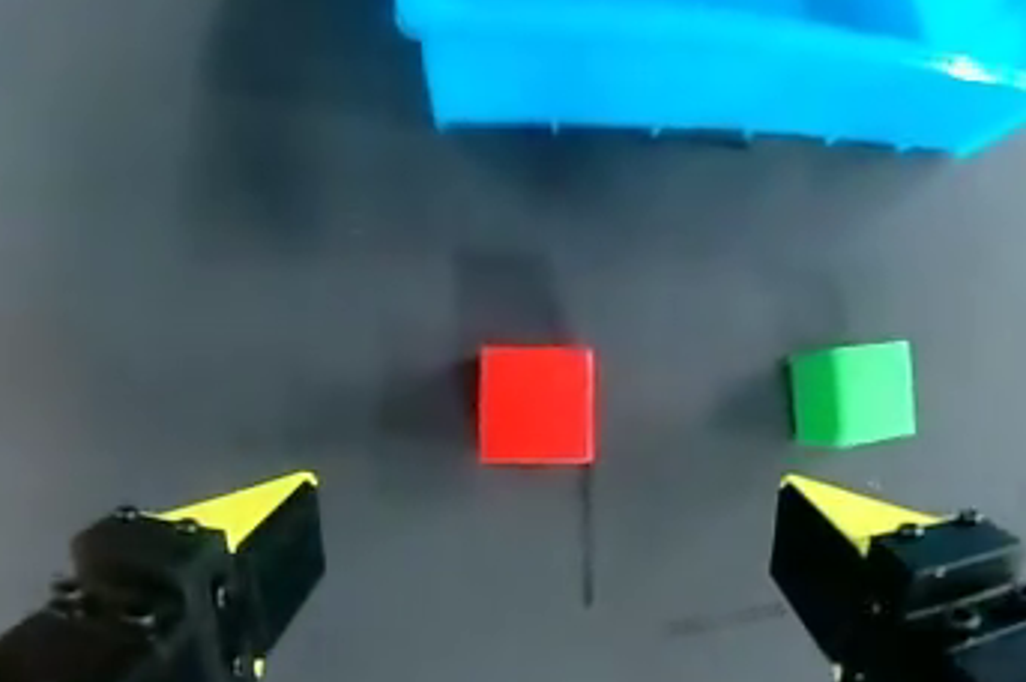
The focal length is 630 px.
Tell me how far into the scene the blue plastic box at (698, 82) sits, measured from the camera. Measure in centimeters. 17.2cm
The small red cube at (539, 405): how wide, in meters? 0.031m
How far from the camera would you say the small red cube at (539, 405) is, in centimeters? 15.8cm
